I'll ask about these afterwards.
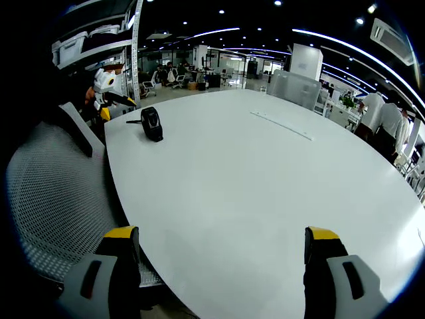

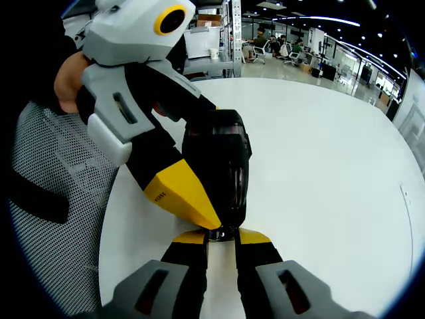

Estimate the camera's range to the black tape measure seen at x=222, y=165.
0.09 meters

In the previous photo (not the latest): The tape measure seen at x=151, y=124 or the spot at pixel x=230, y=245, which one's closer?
the spot at pixel x=230, y=245

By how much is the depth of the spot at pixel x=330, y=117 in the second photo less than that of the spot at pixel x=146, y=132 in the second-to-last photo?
0.14 meters

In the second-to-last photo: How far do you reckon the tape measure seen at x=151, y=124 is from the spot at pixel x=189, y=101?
0.42 meters

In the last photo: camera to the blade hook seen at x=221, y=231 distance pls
0.11 meters

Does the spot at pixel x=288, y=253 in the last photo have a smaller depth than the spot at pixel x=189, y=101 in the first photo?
yes

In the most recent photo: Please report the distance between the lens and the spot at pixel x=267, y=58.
3.38 meters

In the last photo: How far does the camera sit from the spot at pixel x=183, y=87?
0.12 meters

